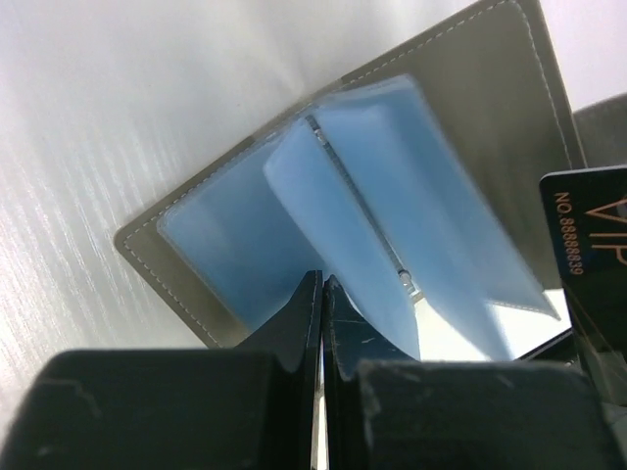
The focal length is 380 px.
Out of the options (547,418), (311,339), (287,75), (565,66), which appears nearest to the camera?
(547,418)

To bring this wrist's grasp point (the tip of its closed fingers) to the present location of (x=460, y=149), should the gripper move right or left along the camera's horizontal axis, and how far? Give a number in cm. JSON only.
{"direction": "right", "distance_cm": 5.7}

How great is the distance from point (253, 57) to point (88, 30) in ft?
0.164

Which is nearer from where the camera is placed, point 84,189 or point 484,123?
point 84,189

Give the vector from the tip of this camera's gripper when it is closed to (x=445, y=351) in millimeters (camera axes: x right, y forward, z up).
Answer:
(62, 41, -38)

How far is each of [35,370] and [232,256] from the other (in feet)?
0.233

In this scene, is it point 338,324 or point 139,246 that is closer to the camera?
point 338,324

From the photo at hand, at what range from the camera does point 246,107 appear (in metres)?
0.135

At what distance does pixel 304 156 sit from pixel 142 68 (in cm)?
5.8

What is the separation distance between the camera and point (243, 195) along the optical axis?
133 mm

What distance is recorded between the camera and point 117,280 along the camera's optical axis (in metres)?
0.126

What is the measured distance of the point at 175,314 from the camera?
0.442 ft

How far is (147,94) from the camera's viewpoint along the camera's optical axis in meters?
0.121

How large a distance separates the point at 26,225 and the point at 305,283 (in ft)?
0.286

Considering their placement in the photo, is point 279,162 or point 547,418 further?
point 279,162

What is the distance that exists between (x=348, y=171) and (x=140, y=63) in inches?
3.01

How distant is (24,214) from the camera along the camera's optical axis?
0.113 metres

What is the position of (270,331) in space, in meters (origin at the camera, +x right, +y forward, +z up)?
(-0.011, 0.089, -0.022)

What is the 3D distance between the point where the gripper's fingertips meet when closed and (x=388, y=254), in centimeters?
2.9

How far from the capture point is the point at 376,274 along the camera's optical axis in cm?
15.1

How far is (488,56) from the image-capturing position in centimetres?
15.1

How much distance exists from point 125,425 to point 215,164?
0.369 feet

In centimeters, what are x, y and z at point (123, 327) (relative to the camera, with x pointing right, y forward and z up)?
(-6.6, 12.9, -3.1)

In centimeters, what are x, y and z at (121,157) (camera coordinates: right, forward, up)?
(-6.3, 12.1, 2.5)

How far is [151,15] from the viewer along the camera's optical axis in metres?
0.118

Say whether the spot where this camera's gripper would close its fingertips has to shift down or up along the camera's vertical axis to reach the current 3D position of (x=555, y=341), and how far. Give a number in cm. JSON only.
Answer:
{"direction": "down", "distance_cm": 4.5}

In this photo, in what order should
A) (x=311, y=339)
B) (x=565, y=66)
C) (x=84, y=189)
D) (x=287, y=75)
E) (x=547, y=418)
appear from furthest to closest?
1. (x=565, y=66)
2. (x=287, y=75)
3. (x=84, y=189)
4. (x=311, y=339)
5. (x=547, y=418)
